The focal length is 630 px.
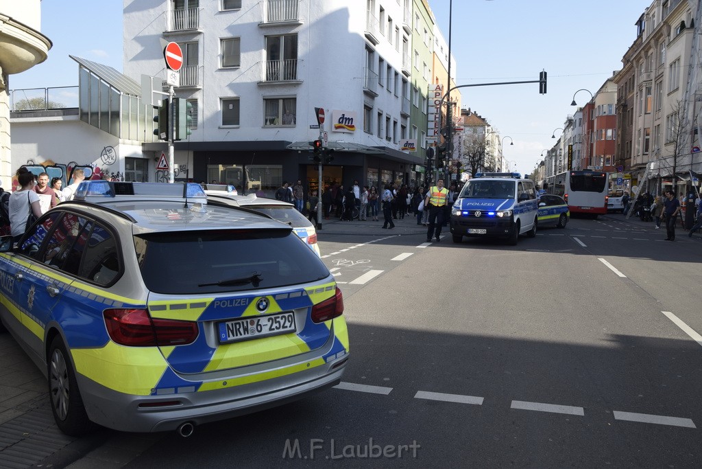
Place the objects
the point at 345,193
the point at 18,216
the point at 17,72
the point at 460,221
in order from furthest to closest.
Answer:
the point at 345,193 > the point at 460,221 > the point at 17,72 > the point at 18,216

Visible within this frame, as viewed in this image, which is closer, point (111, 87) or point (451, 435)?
point (451, 435)

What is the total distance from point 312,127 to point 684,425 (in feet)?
74.1

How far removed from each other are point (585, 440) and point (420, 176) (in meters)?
51.2

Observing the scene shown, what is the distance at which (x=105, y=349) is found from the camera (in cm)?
358

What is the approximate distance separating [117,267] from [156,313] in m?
0.47

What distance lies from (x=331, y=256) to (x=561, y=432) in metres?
10.5

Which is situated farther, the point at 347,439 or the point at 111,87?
the point at 111,87

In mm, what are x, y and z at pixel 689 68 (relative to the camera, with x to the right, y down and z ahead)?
(23294, -11423, 43094)

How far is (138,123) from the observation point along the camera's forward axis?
32.6 m

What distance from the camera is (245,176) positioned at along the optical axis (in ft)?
107

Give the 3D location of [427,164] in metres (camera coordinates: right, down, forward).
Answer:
(3.81, -3.48, 31.17)

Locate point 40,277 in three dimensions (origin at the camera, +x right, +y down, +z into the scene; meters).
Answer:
(-2.31, 0.32, 4.66)

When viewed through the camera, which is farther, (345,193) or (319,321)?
(345,193)

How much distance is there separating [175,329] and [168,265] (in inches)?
16.5

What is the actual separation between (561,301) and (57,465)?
23.9 ft

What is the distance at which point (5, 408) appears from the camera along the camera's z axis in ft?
15.0

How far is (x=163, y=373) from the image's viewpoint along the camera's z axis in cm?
355

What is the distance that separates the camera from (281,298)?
4.02 m

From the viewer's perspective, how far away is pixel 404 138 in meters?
46.1

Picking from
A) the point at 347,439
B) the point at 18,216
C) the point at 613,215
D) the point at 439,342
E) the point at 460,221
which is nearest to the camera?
the point at 347,439

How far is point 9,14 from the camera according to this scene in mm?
12398

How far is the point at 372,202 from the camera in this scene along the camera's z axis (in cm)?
3072
